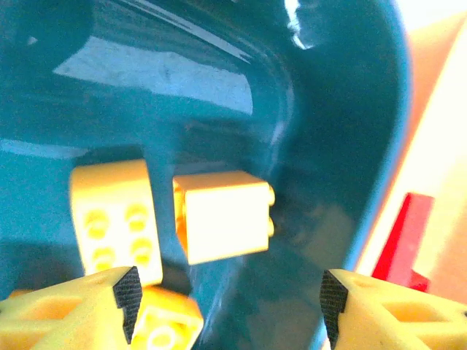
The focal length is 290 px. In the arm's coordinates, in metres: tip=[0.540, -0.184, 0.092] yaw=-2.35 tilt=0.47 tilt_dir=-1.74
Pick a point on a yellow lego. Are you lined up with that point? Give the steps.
Yellow lego: at (222, 220)
Spot straight below the gripper: (201, 243)
Gap right in the picture ≈ 0.009 m
Gap up in the picture ≈ 0.009 m
Picture right, in the arm's axes = (cos(yaw), sin(yaw)) = (cos(-2.35), sin(-2.35)) = (-0.703, -0.711)
Picture up, in the arm's axes = (-sin(yaw), cos(yaw)) = (0.711, -0.703)
Move = gap right × picture right + gap up × picture up = 0.009 × (-0.703, -0.711) + 0.009 × (0.711, -0.703) = (0.000, -0.013) m
Goal = tip + move = (0.540, -0.184) + (0.000, -0.013) = (0.540, -0.197) m
Length of the move = √(0.000² + (-0.013)²) = 0.013 m
Lined up (within 0.02 m)? 0.013 < 0.02, so yes
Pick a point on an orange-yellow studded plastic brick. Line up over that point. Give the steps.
Orange-yellow studded plastic brick: at (111, 195)
Spot straight below the gripper: (201, 243)
Gap right in the picture ≈ -0.035 m
Gap up in the picture ≈ 0.021 m
Picture right, in the arm's axes = (cos(yaw), sin(yaw)) = (cos(-2.35), sin(-2.35)) = (-0.703, -0.711)
Picture up, in the arm's axes = (-sin(yaw), cos(yaw)) = (0.711, -0.703)
Move = gap right × picture right + gap up × picture up = -0.035 × (-0.703, -0.711) + 0.021 × (0.711, -0.703) = (0.040, 0.010) m
Goal = tip + move = (0.540, -0.184) + (0.040, 0.010) = (0.580, -0.174) m
Length of the move = √(0.040² + 0.010²) = 0.041 m
Lined up already (within 0.02 m)? 0.041 ≥ 0.02, so no
